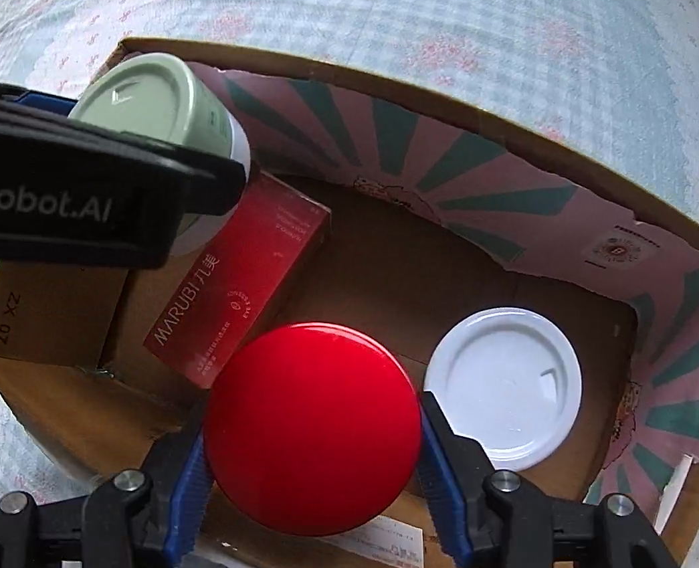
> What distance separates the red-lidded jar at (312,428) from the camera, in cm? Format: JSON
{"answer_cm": 9.0}
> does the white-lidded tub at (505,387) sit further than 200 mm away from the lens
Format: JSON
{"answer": false}
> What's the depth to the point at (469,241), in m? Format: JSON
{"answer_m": 0.218}
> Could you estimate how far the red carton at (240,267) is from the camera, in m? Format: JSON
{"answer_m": 0.183}
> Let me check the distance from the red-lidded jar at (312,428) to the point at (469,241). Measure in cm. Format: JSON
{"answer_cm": 15.8}
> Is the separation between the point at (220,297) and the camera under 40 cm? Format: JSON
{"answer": true}
